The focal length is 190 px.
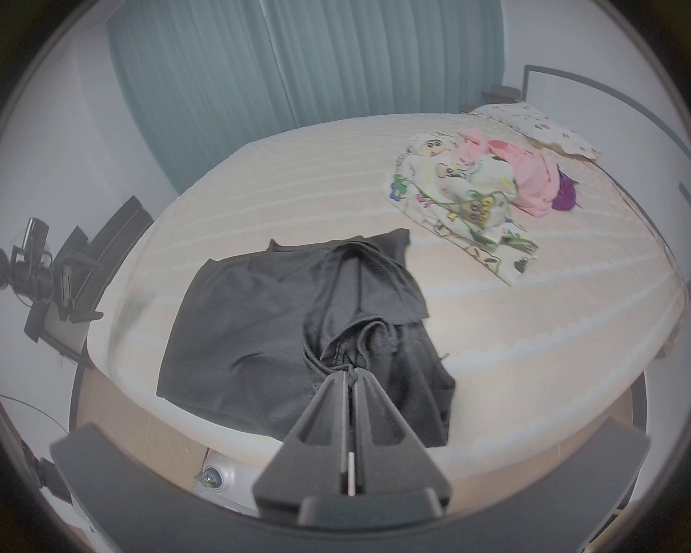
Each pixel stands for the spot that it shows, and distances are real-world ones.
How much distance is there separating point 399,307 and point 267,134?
1.80 meters

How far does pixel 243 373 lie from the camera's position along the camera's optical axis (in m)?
0.14

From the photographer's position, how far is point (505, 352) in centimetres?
13.3

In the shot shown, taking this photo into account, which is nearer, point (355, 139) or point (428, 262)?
point (428, 262)

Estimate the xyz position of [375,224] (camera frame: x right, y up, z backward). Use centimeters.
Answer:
(4.5, 7.6, -26.5)

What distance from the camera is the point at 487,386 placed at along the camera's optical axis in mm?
121

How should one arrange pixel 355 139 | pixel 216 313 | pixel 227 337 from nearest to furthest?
1. pixel 227 337
2. pixel 216 313
3. pixel 355 139

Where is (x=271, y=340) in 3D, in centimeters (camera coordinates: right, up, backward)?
(-6.5, -5.6, -15.5)

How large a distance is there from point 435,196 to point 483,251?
0.318 ft

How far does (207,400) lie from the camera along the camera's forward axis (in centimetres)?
13.1

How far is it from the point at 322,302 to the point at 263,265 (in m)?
0.10

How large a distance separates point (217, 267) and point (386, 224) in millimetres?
254

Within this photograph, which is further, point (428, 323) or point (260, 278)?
point (260, 278)

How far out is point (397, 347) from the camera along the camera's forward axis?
136 mm

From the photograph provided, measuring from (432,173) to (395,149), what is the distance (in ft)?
1.00

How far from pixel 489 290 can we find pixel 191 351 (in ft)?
1.10

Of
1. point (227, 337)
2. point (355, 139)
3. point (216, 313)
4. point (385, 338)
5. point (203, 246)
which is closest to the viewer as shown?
point (385, 338)

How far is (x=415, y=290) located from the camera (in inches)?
6.44

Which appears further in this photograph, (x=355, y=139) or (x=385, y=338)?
(x=355, y=139)

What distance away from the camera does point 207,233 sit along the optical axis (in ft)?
1.15

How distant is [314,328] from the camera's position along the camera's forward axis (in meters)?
0.15

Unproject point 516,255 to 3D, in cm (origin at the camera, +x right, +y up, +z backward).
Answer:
(21.8, 2.7, -18.5)

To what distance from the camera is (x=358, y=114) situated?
3.777 feet
